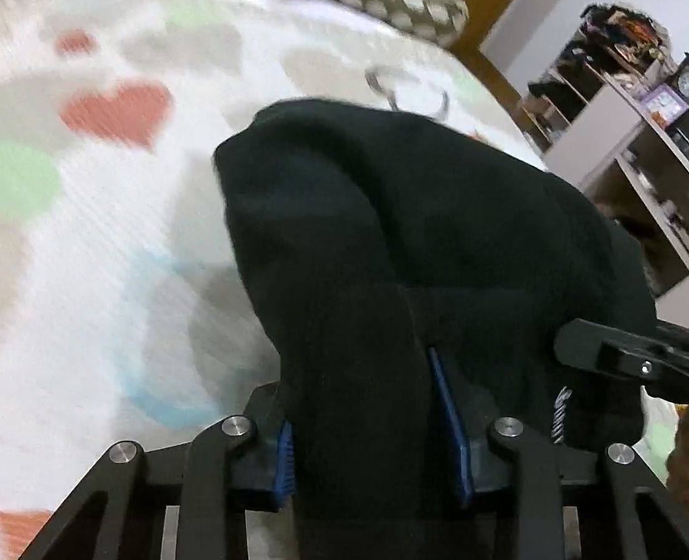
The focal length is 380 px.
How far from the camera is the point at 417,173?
121mm

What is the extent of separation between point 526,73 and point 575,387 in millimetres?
2920

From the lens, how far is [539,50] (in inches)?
84.72

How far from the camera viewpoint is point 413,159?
0.401 feet

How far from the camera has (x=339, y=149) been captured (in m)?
0.118

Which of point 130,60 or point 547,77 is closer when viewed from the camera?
point 130,60

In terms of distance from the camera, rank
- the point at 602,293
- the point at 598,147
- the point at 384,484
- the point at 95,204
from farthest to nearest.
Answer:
1. the point at 598,147
2. the point at 95,204
3. the point at 602,293
4. the point at 384,484

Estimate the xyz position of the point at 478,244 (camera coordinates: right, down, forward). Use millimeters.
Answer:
(44, -11, 119)

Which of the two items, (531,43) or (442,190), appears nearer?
(442,190)

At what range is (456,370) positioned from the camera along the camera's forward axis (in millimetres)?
96

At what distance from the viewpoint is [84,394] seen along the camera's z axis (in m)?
0.138

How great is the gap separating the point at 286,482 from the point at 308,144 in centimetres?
9.7

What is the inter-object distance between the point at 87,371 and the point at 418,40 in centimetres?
67.9

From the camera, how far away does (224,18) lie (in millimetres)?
356

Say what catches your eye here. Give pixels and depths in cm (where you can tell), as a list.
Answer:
- black pants (406,230): 11.5 cm
- bed (32,230)

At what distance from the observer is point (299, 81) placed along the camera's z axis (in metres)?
0.346

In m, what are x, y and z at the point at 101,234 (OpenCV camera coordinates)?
(-0.136, -0.024, 0.183)
